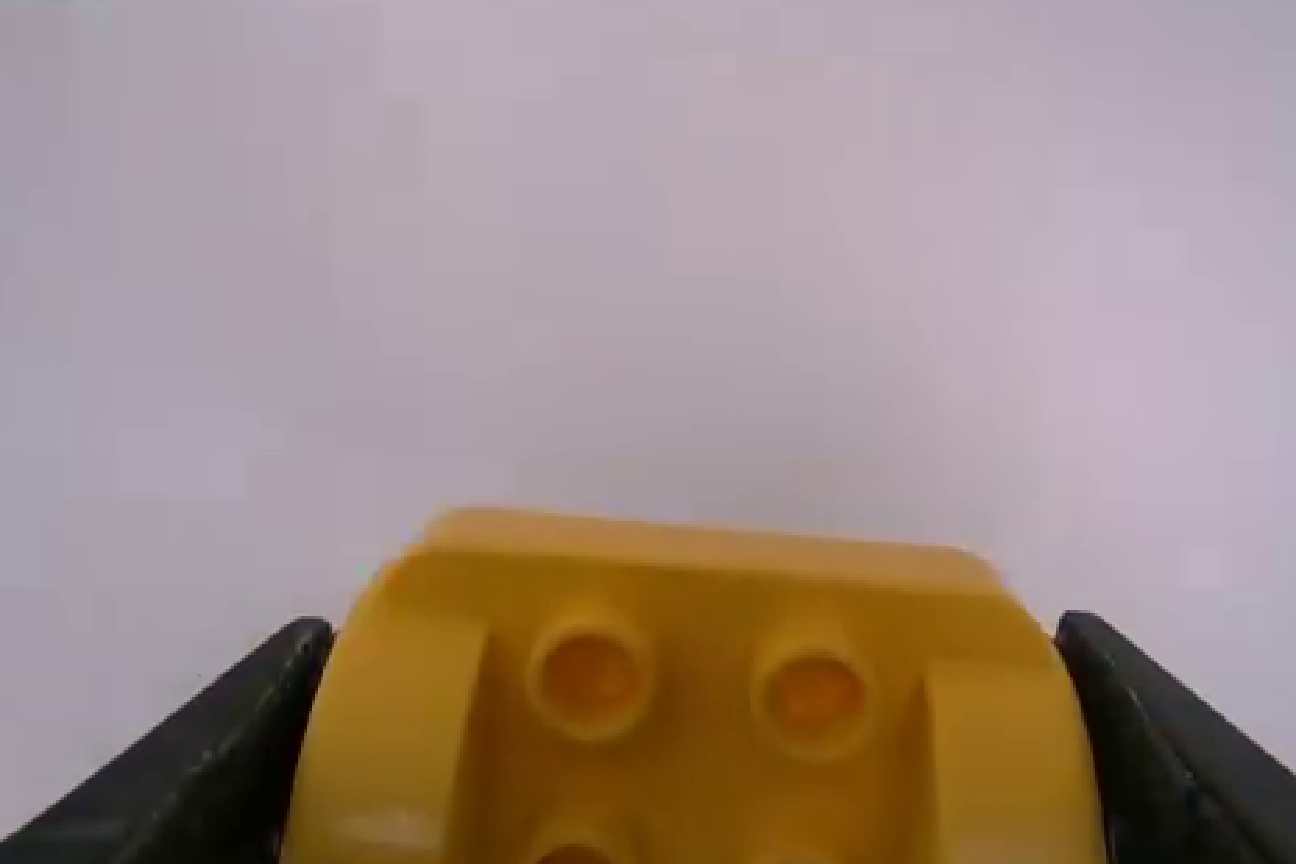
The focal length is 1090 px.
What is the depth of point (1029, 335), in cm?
25.5
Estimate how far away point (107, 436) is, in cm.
30.4
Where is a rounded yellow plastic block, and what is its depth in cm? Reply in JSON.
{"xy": [595, 734], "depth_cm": 7.3}
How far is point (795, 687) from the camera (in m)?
0.075
